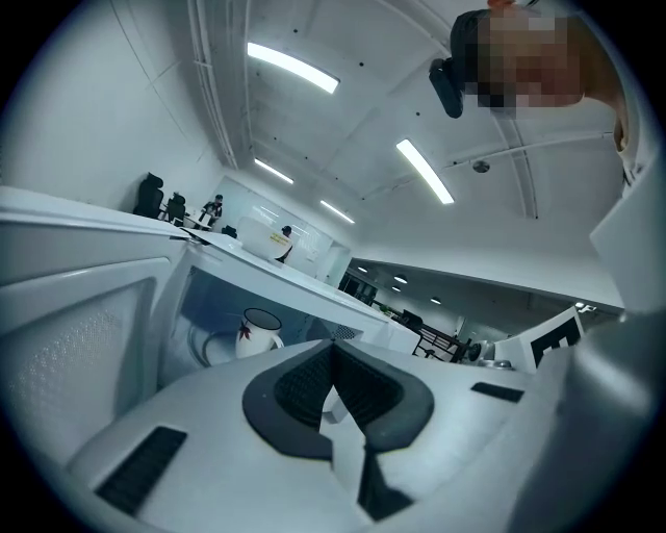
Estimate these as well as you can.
Input: Kindly provide the distance between the spot at <459, 207> and the cup near <258, 336>.
Output: 394 centimetres.
Input: I want to know how far the spot at <299, 233> is from the camera.
Output: 518 centimetres.
Input: Camera-to-spot at <368, 336> range?
Output: 27 centimetres.
Input: What distance separates the spot at <224, 302> from the camera?
Output: 36 centimetres.
Input: What is the true 3D distance from the spot at <368, 336> to the spot at <319, 232>?
Output: 530 centimetres.
